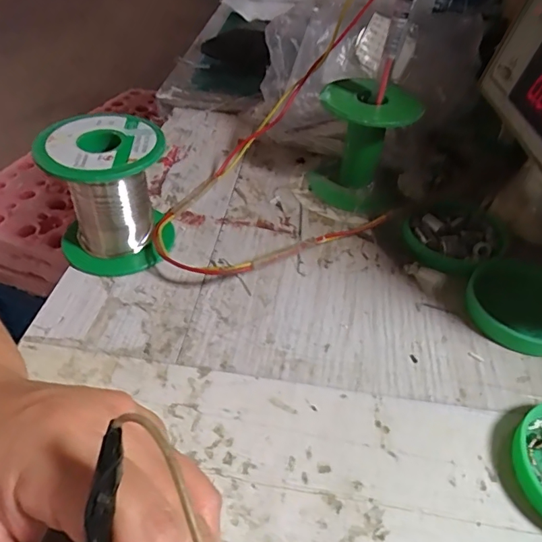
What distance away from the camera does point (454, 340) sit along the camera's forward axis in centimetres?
26.4

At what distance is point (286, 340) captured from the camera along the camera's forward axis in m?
0.26

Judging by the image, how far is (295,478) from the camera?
204mm

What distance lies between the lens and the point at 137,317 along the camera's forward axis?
0.26 metres

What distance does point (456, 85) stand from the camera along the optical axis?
1.294ft

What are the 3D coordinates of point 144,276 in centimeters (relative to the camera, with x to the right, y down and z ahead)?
(-7.5, 0.3, 28.5)

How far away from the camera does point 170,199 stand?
344 millimetres

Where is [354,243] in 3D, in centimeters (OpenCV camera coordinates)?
(5.6, -1.8, 32.0)

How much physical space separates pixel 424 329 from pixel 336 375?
0.205 feet

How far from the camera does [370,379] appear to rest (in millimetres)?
242

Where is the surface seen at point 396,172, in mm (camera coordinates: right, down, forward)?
(97, -76, 371)

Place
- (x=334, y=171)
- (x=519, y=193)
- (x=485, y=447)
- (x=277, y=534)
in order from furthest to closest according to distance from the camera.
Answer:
(x=334, y=171), (x=519, y=193), (x=485, y=447), (x=277, y=534)

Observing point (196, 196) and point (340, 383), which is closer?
point (340, 383)

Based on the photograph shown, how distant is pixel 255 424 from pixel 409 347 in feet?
0.31

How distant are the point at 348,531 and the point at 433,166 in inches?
11.25

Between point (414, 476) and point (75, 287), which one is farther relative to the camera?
point (75, 287)

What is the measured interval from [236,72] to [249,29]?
141 millimetres

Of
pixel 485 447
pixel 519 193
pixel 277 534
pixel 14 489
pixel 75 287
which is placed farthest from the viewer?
pixel 519 193

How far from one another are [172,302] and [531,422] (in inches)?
7.55

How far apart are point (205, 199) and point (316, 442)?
0.19 meters

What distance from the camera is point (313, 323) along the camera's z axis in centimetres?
26.5

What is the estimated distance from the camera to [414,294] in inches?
11.27

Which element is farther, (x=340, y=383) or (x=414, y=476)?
(x=340, y=383)
